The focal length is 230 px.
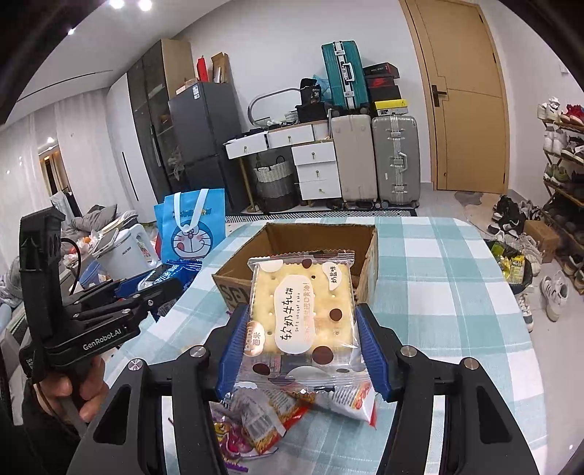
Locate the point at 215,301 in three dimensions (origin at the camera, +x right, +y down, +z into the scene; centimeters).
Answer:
(-18.1, 9.9, 43.2)

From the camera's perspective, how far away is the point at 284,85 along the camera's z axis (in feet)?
7.117

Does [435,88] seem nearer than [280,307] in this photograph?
No

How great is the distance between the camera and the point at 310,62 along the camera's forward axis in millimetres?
1943

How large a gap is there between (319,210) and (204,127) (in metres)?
1.613

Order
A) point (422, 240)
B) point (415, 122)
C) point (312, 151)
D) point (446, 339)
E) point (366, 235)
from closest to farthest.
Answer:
1. point (446, 339)
2. point (366, 235)
3. point (422, 240)
4. point (415, 122)
5. point (312, 151)

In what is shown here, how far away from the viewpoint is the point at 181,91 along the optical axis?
1768mm

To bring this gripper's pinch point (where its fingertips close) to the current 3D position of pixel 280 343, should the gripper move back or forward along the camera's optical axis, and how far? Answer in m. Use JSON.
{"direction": "back", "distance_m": 0.026}

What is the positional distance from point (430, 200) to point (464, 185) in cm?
73.8

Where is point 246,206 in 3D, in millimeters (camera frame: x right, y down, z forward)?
(-684, -561, 2625)

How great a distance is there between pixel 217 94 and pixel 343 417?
9.682 ft

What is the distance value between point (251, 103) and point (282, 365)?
3.058m

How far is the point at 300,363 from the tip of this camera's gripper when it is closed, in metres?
0.034

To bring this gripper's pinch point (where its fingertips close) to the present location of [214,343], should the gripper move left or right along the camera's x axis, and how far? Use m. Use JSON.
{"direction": "left", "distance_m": 0.037}

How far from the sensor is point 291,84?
7.054 feet

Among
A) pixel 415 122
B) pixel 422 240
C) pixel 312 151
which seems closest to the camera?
pixel 422 240

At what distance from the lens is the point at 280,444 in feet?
0.604

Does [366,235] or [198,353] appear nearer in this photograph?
[198,353]

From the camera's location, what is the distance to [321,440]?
0.600 ft

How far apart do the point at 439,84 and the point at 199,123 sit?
277.2 centimetres

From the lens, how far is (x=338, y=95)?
5.379ft

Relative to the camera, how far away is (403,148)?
162.8cm

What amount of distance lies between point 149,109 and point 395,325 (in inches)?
128.10

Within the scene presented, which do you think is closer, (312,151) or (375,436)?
(375,436)

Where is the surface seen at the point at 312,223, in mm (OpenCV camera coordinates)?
(17, -51, 384)

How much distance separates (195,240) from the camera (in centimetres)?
70.6

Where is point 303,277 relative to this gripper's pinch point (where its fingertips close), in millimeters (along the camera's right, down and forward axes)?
(-1, -22, 5)
